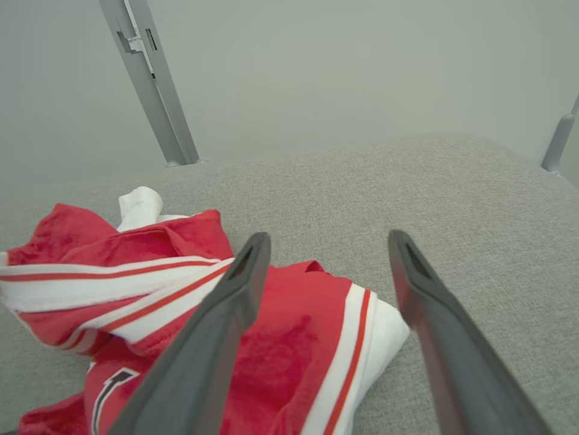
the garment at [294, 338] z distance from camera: 0.129 m
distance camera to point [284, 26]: 0.544 m
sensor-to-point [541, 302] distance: 0.173 m
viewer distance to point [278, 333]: 0.129 m
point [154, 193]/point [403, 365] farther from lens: point [154, 193]
